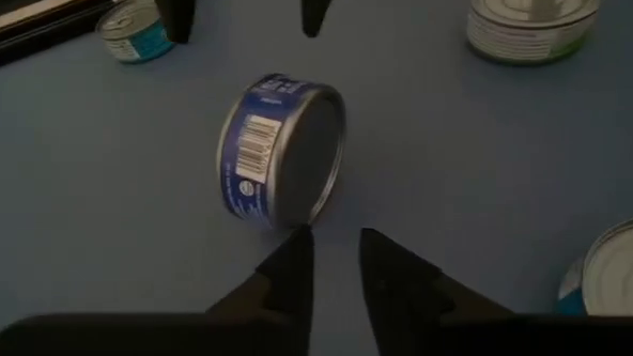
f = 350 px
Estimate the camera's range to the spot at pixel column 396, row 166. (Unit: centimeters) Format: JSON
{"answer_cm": 23.2}
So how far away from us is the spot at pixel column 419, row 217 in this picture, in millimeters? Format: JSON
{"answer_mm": 207}
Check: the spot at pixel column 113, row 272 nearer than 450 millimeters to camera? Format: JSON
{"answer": true}
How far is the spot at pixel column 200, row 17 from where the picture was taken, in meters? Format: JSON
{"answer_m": 0.409}
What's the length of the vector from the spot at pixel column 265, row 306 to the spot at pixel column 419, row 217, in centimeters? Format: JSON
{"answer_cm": 16.3}
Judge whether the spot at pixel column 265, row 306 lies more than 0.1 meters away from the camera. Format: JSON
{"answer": false}
